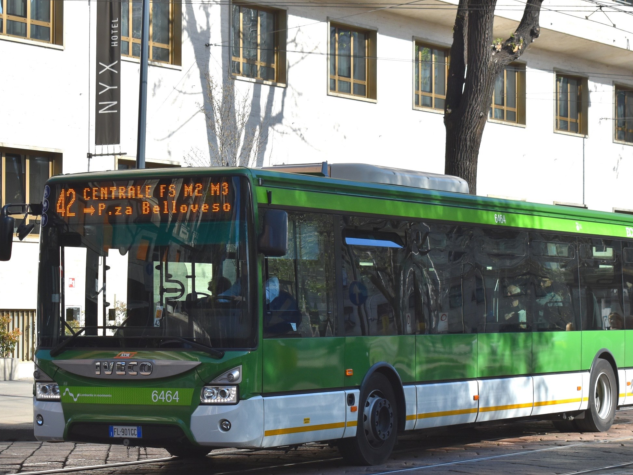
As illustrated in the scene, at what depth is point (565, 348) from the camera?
1478 cm

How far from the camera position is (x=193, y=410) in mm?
10163

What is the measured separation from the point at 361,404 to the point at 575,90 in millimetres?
26853

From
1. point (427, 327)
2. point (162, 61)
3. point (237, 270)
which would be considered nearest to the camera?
point (237, 270)

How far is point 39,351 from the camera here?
10941 mm

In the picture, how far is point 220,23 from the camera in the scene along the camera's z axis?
26.6 metres

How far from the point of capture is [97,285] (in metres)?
10.6

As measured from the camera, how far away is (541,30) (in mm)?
33320

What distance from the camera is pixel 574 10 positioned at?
111ft

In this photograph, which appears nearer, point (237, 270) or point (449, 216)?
point (237, 270)

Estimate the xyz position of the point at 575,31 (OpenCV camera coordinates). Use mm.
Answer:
(7115, -5657, 33826)

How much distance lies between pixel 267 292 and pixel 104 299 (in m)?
1.42

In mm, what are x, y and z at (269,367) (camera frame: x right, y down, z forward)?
(-404, 1103, 10386)

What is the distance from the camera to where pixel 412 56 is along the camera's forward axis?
3112 centimetres

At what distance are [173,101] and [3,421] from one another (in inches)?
455

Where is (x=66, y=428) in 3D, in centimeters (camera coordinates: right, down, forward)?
(-220, 168, 1068)

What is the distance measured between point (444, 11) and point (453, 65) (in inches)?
389

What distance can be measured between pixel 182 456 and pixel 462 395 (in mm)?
3018

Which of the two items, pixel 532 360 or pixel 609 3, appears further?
pixel 609 3

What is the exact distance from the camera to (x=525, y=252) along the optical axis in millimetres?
14270

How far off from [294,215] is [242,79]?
642 inches

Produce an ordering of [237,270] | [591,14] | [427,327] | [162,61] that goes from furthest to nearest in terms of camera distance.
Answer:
[591,14], [162,61], [427,327], [237,270]

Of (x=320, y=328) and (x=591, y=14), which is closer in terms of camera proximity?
(x=320, y=328)
